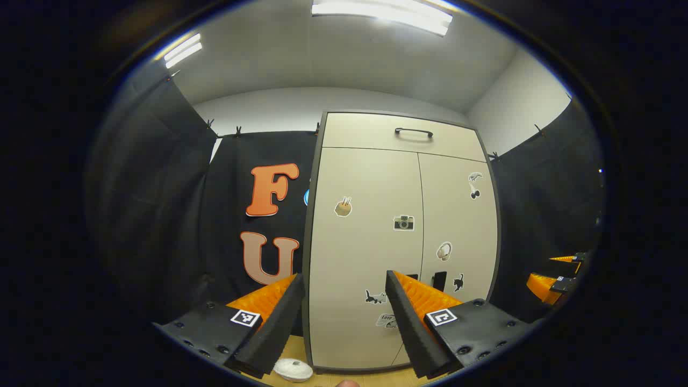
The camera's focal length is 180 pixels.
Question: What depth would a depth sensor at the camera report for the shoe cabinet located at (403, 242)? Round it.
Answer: 13 in.

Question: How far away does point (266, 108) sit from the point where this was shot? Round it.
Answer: 60 in.

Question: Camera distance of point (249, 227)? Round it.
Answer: 30 in.

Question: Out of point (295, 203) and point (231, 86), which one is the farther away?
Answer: Point (231, 86).

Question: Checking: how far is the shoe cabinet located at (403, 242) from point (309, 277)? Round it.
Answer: 9 in.

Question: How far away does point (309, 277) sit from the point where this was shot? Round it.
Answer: 13 in.

